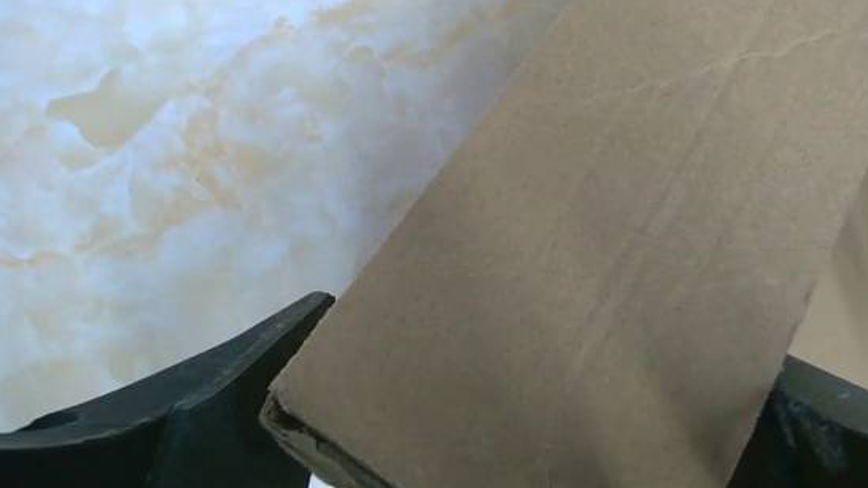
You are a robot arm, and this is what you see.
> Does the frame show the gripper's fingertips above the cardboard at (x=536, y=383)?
yes
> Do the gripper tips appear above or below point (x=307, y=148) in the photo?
below
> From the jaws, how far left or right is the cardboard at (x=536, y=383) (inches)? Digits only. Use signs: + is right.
0.2
